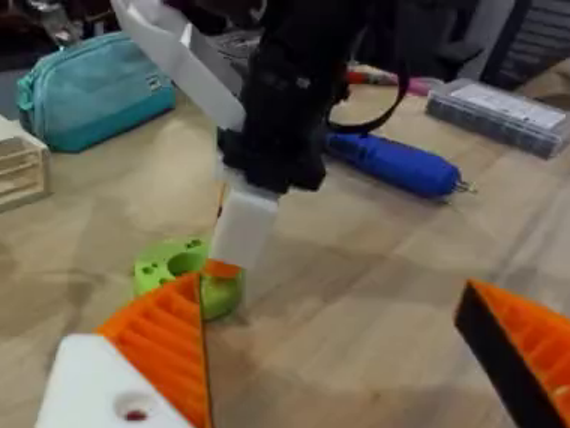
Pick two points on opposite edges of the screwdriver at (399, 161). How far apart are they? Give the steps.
True size ≈ 4.4 cm
Edges: (391, 183), (406, 146)
Size in pixels = √((406 − 391)² + (183 − 146)²) = 40 px
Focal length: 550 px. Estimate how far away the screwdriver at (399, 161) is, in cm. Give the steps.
Distance from the camera = focal length × true size ÷ size in pixels = 550 × 4.4 ÷ 40 = 60.5 cm
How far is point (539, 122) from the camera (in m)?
0.755
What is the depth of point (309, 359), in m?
0.399
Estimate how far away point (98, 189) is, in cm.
55.5
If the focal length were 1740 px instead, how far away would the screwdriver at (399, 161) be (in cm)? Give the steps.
Distance from the camera = focal length × true size ÷ size in pixels = 1740 × 4.4 ÷ 40 = 191.4 cm
